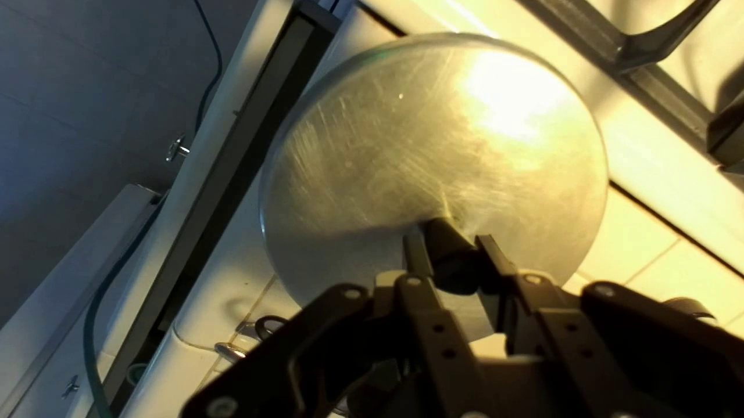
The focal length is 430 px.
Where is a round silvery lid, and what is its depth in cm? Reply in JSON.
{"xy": [433, 169], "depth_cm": 17.0}
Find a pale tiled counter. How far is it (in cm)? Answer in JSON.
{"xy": [633, 244], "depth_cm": 29.6}
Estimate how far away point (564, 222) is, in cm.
18.8
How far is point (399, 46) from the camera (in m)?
0.15
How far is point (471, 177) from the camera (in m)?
0.17
